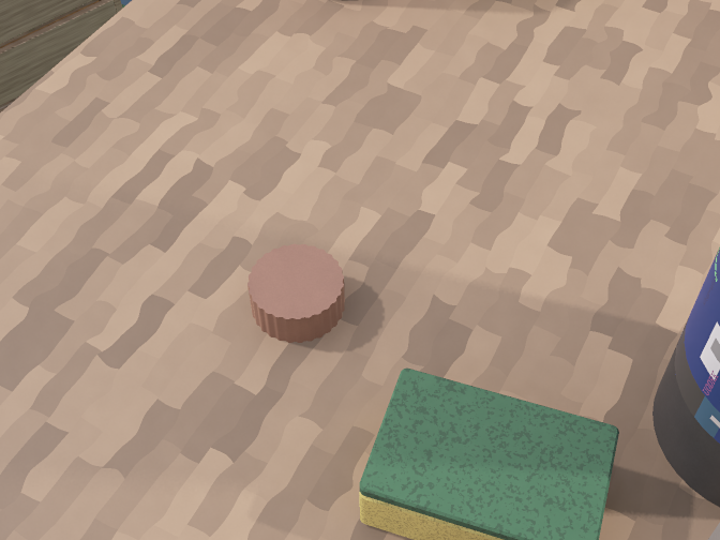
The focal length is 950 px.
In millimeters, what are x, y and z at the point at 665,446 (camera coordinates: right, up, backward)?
(132, -76, -410)

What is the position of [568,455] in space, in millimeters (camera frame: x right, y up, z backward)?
(83, -74, -377)

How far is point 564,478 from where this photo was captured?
14.59 inches

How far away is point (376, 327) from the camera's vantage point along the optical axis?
0.458 metres

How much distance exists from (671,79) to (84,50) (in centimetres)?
36.2

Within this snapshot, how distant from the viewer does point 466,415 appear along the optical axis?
38.9 cm

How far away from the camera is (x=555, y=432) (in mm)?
383

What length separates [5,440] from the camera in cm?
42.0

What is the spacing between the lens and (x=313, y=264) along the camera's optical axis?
45.8 centimetres

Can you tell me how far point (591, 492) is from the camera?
36.7cm

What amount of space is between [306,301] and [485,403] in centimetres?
10.1

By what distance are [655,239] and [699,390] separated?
13.8cm

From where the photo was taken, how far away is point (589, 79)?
1.874ft
